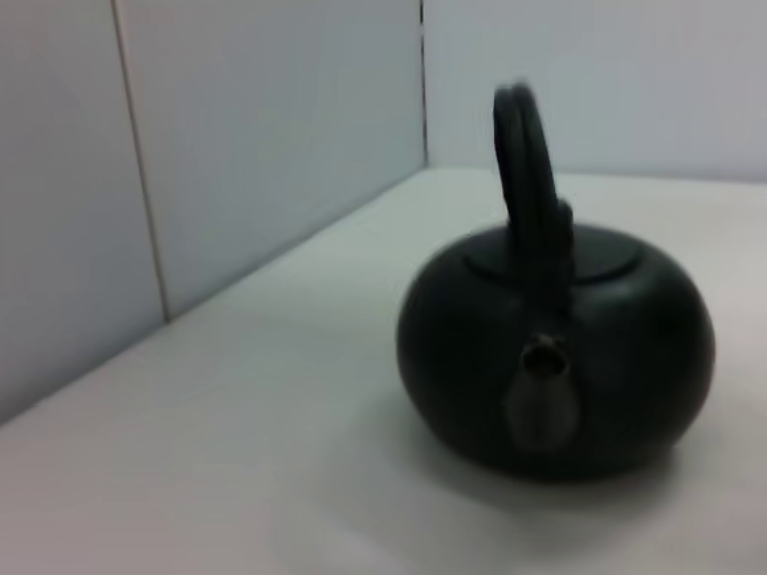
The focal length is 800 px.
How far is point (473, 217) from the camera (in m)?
0.68
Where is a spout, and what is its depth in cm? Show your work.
Location: (542, 402)
Endpoints: (508, 394), (576, 394)
Size in pixels = 576 - 508 = 68 px
Actual size ≈ 2.4 cm
Distance from the camera = focal length * actual size / size in pixels = 800 * 2.4 / 68 = 28.2 cm
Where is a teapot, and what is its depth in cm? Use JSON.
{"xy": [547, 293], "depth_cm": 31.0}
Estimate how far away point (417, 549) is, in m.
0.31
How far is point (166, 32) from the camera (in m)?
0.49
